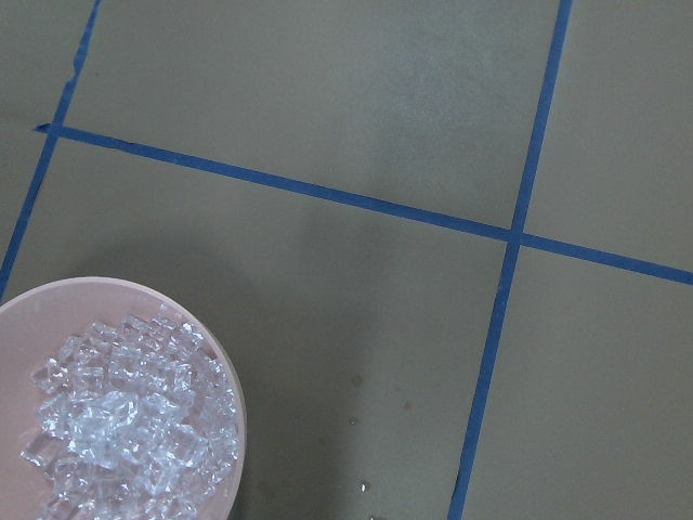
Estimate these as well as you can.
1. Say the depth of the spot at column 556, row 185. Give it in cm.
40.7 centimeters.
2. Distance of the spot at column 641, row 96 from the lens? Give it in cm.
41.5 centimeters.
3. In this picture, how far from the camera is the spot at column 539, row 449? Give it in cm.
37.9 centimeters.
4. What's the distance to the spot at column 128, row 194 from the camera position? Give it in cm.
42.3 centimeters.
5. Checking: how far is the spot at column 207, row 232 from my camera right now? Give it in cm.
41.5 centimeters.
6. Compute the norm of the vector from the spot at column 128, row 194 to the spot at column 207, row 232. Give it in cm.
7.7 centimeters.
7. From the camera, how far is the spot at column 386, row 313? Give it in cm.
39.9 centimeters.
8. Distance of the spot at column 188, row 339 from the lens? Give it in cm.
36.3 centimeters.
